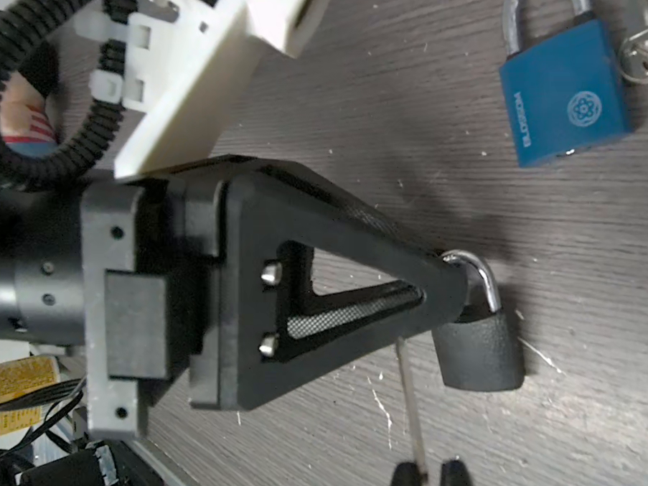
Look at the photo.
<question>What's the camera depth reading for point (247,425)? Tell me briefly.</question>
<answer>The distance between the lens and point (247,425) is 33.7 cm.</answer>
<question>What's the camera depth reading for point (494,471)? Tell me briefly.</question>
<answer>The distance between the lens and point (494,471) is 18.7 cm.</answer>
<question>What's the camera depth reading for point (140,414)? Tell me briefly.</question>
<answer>The distance between the lens and point (140,414) is 14.2 cm.</answer>
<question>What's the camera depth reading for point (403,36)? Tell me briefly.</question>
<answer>The distance between the lens and point (403,36) is 20.3 cm.</answer>
